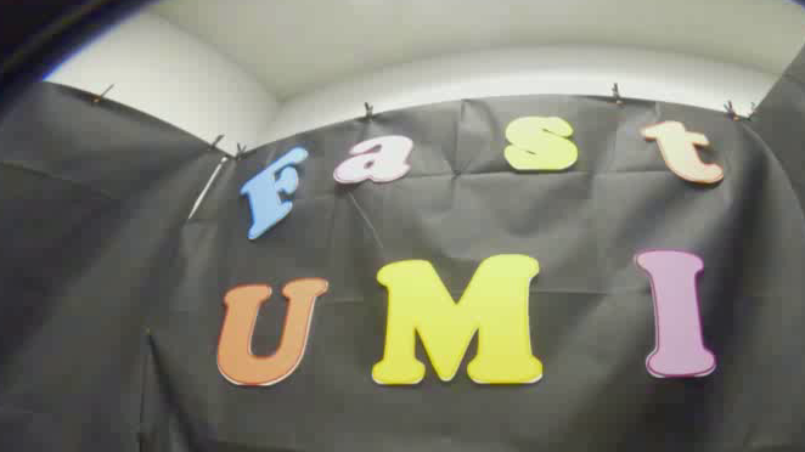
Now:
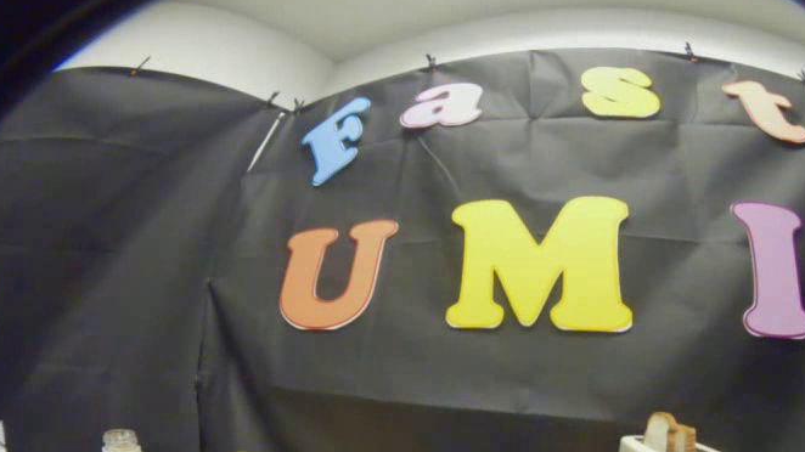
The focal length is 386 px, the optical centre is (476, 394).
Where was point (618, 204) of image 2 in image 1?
[530, 262]
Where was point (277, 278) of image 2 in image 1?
[214, 334]
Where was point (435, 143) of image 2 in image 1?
[365, 200]
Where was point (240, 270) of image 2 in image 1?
[180, 321]
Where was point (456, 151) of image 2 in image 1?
[383, 209]
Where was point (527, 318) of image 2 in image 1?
[446, 374]
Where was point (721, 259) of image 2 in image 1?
[625, 308]
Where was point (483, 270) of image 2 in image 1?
[405, 329]
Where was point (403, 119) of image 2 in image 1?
[336, 174]
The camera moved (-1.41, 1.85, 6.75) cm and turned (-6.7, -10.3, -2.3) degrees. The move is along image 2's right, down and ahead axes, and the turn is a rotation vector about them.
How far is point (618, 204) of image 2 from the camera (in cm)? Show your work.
Match in image 1: (530, 262)
Lens distortion: too large to triangulate
Depth ≈ 62.4 cm
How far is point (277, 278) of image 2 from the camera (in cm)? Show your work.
Match in image 1: (214, 334)
Lens distortion: too large to triangulate
Depth ≈ 85.3 cm
